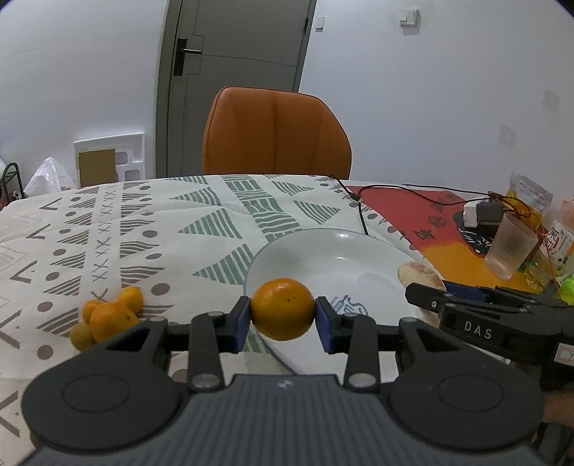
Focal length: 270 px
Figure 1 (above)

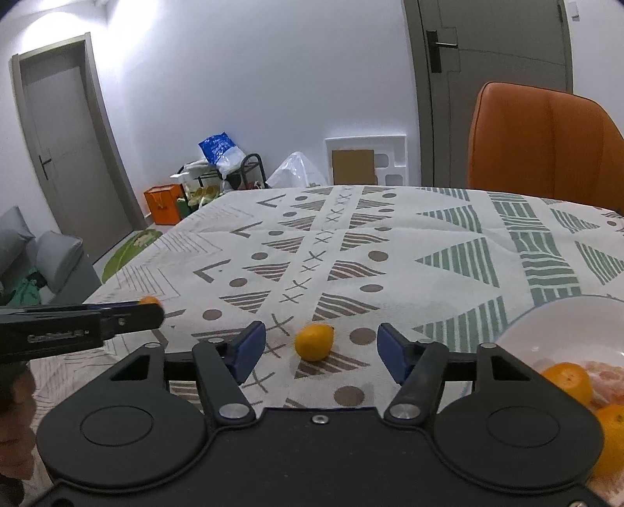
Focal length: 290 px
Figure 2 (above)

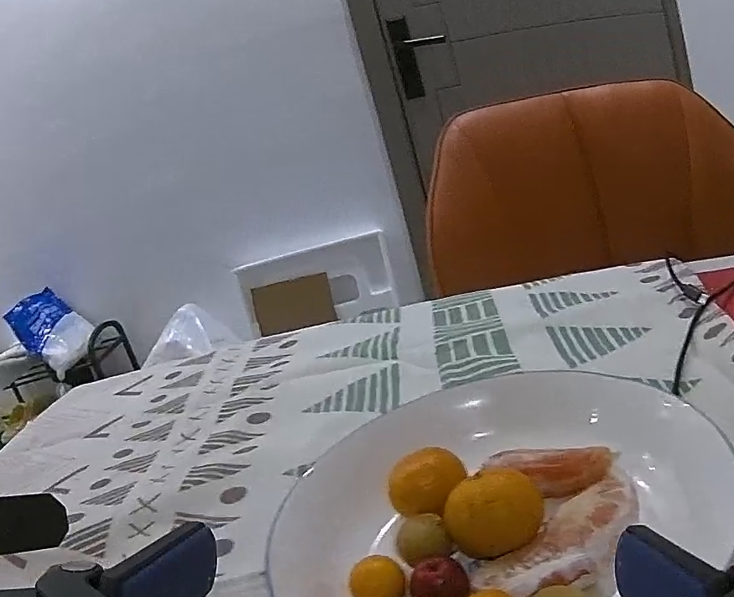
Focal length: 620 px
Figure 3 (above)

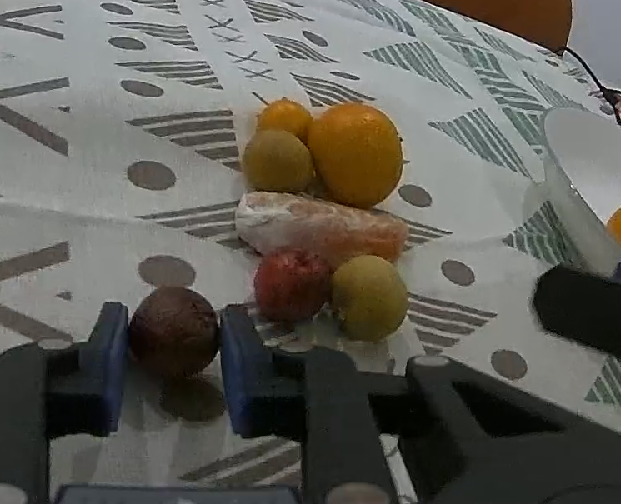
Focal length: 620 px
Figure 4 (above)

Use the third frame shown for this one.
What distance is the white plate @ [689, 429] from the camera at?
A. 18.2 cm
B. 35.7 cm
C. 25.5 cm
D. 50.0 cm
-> C. 25.5 cm
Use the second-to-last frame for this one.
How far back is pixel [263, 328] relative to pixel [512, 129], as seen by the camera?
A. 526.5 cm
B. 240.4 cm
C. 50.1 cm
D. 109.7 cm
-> D. 109.7 cm
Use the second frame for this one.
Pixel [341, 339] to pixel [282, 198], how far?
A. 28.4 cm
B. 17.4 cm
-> A. 28.4 cm
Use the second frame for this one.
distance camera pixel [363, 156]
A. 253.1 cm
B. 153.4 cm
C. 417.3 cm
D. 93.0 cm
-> B. 153.4 cm
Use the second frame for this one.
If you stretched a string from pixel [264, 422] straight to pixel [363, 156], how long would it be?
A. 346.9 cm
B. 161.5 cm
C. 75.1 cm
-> B. 161.5 cm
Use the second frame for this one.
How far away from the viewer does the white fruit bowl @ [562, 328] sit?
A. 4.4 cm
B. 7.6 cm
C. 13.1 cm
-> C. 13.1 cm
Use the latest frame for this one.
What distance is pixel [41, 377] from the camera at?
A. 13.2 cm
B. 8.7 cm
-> B. 8.7 cm
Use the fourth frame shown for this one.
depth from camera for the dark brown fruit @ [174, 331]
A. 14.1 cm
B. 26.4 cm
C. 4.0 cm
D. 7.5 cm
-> A. 14.1 cm
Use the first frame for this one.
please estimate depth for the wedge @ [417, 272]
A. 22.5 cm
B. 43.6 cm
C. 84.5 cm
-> A. 22.5 cm
